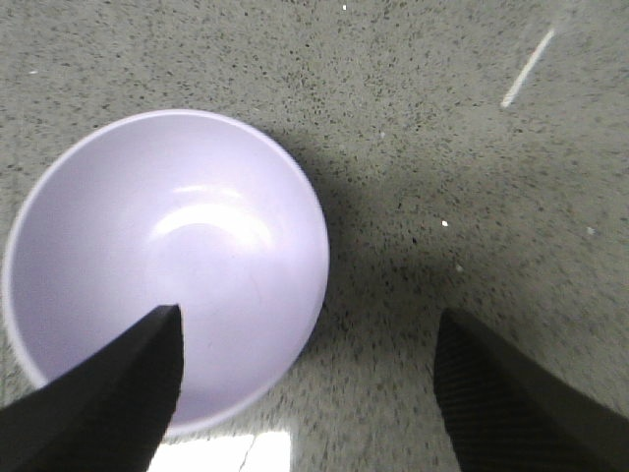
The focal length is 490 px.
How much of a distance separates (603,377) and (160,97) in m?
0.283

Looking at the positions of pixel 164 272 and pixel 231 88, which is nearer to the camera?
pixel 164 272

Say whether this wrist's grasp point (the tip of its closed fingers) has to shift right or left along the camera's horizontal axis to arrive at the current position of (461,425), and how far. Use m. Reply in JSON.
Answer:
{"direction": "right", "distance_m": 0.032}

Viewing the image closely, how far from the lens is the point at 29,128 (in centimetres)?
28.2

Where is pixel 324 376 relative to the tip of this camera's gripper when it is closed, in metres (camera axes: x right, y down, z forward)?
(0.005, 0.049, 0.127)

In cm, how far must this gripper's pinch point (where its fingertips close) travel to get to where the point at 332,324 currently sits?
13.6

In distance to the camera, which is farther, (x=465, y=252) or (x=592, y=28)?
(x=592, y=28)

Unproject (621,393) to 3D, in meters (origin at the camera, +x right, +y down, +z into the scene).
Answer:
(0.154, 0.087, 0.245)

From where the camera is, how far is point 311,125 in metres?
0.283

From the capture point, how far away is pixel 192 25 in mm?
299

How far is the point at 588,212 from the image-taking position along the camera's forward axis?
27.0cm

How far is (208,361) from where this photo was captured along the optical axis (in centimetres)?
23.1

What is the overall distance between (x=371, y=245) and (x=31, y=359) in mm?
164

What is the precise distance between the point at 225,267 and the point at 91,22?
177mm

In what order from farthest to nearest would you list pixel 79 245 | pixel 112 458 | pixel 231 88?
pixel 231 88 → pixel 79 245 → pixel 112 458

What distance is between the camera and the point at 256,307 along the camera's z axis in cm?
24.7

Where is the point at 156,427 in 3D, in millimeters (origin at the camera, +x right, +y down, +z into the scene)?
(-33, 43, 103)

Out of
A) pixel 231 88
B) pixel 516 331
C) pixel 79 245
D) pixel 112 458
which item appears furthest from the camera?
pixel 231 88

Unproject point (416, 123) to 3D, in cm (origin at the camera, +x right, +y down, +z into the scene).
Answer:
(5.9, -5.6, 28.4)

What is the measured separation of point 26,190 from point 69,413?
0.240 meters

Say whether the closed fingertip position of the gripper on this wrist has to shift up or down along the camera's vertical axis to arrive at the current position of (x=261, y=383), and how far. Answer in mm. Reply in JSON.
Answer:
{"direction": "down", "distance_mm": 35}

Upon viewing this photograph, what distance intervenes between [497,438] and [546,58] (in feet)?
0.882

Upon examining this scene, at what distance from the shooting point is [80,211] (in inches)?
9.08

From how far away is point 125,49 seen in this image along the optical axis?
295mm

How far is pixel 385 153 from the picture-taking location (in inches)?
10.97

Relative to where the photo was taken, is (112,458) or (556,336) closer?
(112,458)

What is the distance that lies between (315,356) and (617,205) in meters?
0.185
